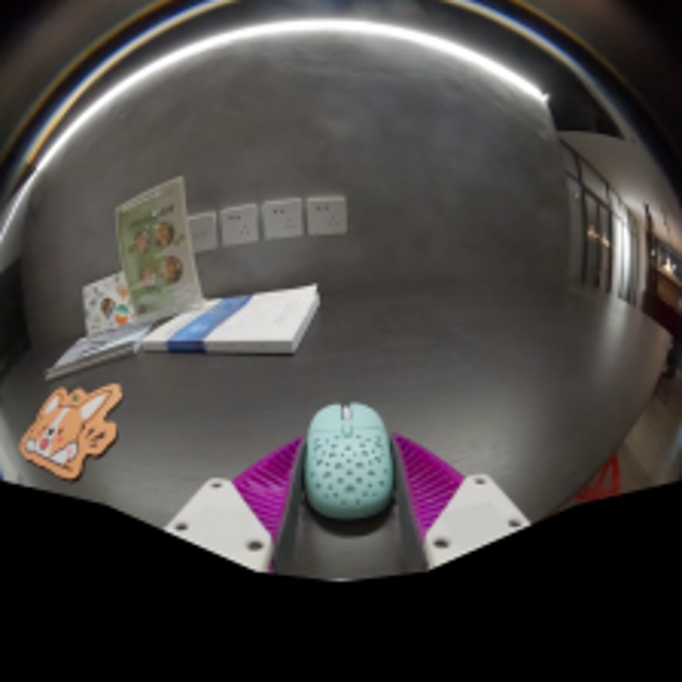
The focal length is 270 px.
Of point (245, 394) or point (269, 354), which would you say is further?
point (269, 354)

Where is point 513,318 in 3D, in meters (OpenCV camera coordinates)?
(0.334, -0.043, 0.441)

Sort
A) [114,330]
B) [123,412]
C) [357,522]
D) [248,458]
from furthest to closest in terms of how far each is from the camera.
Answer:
[114,330], [123,412], [248,458], [357,522]

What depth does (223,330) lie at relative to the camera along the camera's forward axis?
39.4 cm

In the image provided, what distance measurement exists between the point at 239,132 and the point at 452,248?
24.73 inches

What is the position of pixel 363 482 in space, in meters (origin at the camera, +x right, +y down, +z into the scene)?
(0.011, 0.073, 0.123)

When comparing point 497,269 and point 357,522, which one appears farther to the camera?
point 497,269

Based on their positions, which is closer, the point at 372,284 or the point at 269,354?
the point at 269,354

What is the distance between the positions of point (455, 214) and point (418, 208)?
11.1 centimetres

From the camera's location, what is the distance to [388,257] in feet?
2.065

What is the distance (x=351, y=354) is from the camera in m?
0.347

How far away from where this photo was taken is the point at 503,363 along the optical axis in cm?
29.4

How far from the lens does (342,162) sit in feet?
1.723

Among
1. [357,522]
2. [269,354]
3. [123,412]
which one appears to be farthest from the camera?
[269,354]

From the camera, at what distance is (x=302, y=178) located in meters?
0.527

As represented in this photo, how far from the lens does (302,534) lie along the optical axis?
0.129 meters

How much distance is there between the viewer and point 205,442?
0.202 meters

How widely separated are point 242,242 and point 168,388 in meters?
0.400

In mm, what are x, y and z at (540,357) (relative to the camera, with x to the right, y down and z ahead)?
(281, 25, 298)

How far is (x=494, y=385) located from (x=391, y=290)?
16.54 inches

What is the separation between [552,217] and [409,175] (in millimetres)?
599

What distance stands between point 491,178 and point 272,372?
0.779 metres

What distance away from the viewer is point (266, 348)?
0.357 m
